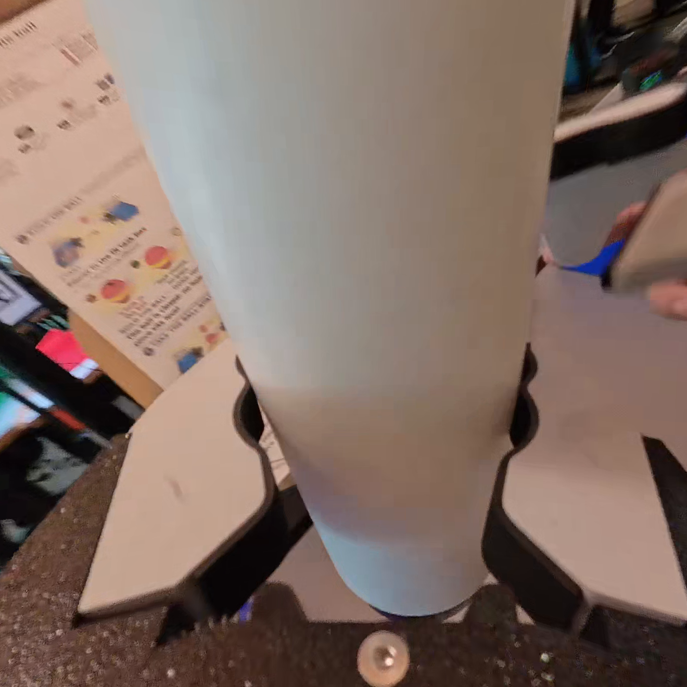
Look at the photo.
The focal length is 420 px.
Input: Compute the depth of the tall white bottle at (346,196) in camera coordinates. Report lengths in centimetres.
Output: 5.8 centimetres.
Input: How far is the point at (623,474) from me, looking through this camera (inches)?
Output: 2.8 inches.
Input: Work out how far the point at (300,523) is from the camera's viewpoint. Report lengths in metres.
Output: 0.447 metres.
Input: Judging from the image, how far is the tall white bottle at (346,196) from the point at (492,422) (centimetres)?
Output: 6.0 centimetres.
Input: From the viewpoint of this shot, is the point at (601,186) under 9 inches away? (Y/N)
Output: Y.
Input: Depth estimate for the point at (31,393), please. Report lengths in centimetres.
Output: 160.0 centimetres.
